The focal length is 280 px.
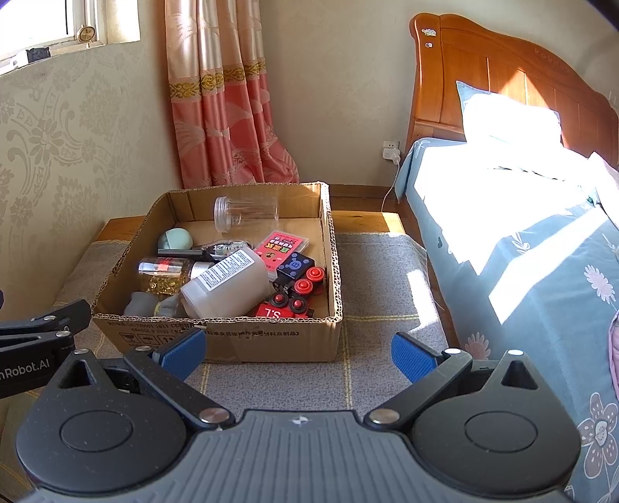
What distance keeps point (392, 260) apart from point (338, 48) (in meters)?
1.170

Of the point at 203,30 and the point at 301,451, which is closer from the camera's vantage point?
the point at 301,451

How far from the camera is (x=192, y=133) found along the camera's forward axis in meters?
0.767

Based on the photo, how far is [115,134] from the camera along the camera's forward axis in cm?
49.5

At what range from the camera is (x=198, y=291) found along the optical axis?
26.1cm

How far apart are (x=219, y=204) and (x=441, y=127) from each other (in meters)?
1.147

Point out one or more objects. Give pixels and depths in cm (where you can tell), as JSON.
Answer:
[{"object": "cardboard box", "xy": [217, 337], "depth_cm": 25.0}, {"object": "clear jar", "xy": [248, 213]}, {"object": "grey checked cloth", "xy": [379, 279], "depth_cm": 37.8}, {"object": "white bottle", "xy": [226, 284], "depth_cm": 27.1}]

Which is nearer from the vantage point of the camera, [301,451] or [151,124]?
[301,451]

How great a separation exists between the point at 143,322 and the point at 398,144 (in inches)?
58.60

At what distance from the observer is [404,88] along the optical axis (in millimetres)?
1146

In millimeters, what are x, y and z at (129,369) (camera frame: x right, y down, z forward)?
(-53, 32, 74)

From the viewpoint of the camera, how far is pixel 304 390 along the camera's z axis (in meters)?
0.270

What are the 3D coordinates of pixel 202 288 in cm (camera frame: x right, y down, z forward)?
(-9.2, 2.1, 26.4)

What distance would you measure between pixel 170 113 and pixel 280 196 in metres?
0.620

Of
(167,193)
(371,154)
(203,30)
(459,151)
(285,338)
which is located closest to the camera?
(285,338)

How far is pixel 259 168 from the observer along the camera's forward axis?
110.6 centimetres

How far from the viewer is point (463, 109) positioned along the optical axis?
3.231ft

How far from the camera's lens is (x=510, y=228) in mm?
648
